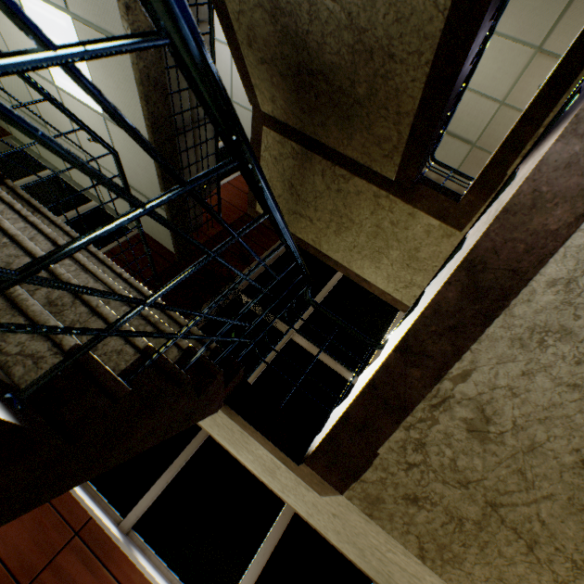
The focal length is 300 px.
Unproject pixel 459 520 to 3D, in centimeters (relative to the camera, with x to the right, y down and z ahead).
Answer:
(76, 104, 135)

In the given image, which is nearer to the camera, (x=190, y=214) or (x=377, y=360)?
(x=377, y=360)

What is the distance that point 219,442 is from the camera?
11.9 feet

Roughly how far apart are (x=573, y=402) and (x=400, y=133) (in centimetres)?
291

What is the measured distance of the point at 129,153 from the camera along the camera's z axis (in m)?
4.06

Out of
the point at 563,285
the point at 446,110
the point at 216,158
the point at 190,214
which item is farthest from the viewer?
the point at 190,214

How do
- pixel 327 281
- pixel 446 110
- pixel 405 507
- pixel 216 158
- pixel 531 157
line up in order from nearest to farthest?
pixel 531 157
pixel 405 507
pixel 446 110
pixel 216 158
pixel 327 281

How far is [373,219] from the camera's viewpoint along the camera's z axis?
4518mm

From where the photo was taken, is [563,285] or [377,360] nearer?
[563,285]

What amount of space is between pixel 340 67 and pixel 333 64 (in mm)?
86

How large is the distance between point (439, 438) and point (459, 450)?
85 mm

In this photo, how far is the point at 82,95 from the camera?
386 cm

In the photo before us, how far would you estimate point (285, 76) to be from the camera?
11.3 feet

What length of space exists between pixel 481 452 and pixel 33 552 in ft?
13.6

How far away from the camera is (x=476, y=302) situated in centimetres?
114

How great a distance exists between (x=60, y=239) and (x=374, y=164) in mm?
3492

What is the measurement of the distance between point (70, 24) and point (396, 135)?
364cm

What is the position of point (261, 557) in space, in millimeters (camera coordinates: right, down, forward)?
(-327, 2896, 3240)

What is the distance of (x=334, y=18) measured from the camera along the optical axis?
8.07ft

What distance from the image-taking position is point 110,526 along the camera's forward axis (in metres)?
3.07

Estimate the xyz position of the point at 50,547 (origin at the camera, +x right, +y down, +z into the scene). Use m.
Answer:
(-2.38, 2.52, 2.95)

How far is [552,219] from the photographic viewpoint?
100cm

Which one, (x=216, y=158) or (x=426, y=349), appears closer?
(x=426, y=349)
